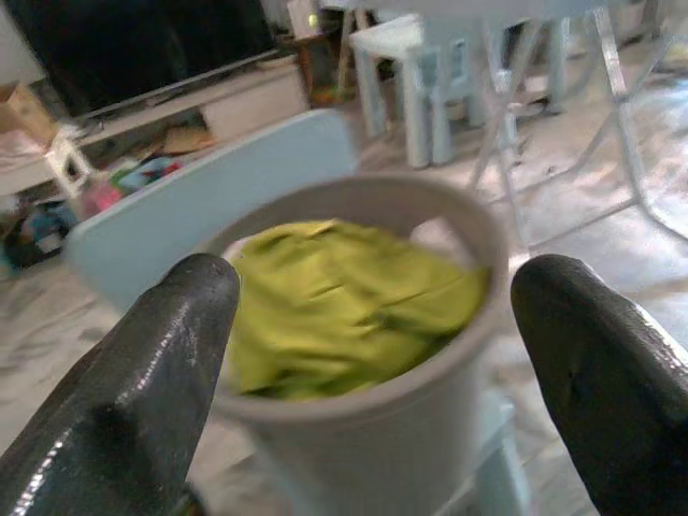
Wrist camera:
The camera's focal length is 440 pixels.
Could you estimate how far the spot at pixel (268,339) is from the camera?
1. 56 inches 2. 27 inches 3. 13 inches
3
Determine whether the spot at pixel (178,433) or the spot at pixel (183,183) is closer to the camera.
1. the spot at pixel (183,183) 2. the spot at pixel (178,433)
2
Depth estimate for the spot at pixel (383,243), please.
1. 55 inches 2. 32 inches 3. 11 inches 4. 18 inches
4
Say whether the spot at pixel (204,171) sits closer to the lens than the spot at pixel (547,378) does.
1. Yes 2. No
2
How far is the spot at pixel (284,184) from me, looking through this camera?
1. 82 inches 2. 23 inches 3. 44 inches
2
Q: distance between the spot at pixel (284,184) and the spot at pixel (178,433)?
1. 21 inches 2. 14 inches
1
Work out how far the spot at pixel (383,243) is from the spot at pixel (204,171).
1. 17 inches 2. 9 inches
2
